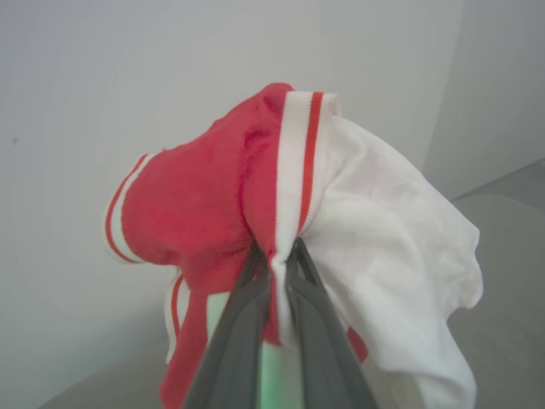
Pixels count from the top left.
From where this photo was taken, how far away is the point at x=514, y=381?
a) 35.8 cm
b) 59.8 cm
Answer:
a) 35.8 cm
If I'm looking through this camera, how far away is the point at x=154, y=387?
a) 24.2 cm
b) 66.7 cm
c) 110.9 cm
d) 40.1 cm
Answer:
d) 40.1 cm
Estimate depth: the point at x=30, y=20.
a) 26.9 cm
b) 43.8 cm
c) 71.3 cm
Answer:
a) 26.9 cm
farther from camera: the point at x=531, y=344 than the point at x=80, y=95?
a) No
b) Yes
Answer:
b) Yes
